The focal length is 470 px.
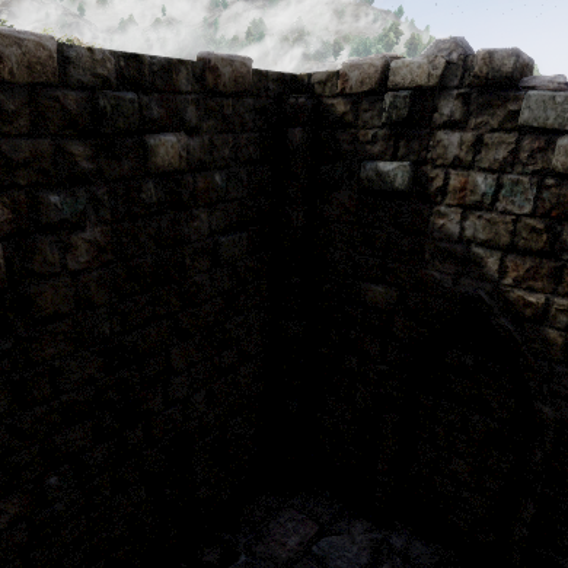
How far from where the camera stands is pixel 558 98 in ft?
16.8

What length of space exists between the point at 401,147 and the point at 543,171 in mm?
1641

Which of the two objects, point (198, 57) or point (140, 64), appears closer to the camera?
point (140, 64)

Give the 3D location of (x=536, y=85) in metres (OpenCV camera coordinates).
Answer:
(2.66, -2.11, 5.29)

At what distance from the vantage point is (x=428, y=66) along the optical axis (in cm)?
576

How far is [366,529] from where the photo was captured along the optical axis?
757 centimetres

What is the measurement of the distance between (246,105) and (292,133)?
83 centimetres

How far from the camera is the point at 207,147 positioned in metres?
5.49

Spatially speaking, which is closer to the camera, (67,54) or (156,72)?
(67,54)

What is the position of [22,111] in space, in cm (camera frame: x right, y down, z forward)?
(-213, -140, 366)

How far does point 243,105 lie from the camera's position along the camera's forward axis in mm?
5910

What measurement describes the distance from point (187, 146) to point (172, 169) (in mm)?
375

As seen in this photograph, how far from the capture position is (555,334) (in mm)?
5624

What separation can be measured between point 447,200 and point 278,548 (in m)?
5.67

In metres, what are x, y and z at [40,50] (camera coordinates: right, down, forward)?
(-1.94, -1.84, 3.59)

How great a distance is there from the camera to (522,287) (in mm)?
5726

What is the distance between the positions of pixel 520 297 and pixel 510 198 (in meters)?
1.16

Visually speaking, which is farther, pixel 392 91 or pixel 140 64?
pixel 392 91

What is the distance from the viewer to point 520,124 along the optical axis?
210 inches

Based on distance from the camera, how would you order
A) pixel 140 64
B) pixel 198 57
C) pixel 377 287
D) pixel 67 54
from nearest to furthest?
pixel 67 54 → pixel 140 64 → pixel 198 57 → pixel 377 287

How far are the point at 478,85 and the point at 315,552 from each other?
6.77 m

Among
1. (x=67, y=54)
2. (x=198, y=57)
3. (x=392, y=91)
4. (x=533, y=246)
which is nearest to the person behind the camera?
(x=67, y=54)

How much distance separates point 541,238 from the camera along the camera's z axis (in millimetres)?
5521
